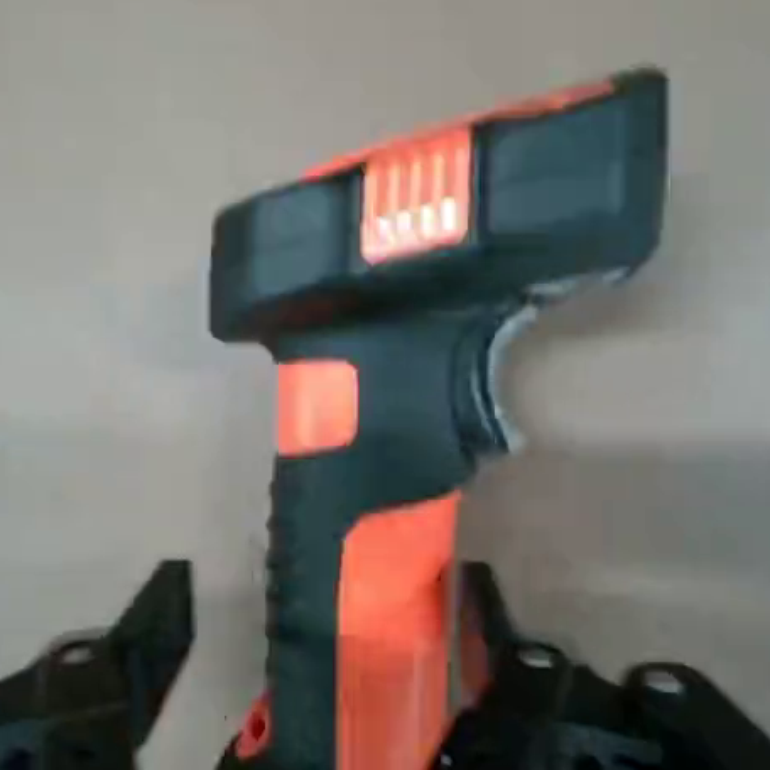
Measured at the fingertips, my distance to the orange-and-black scanner at (380, 272) is 0.08 meters.
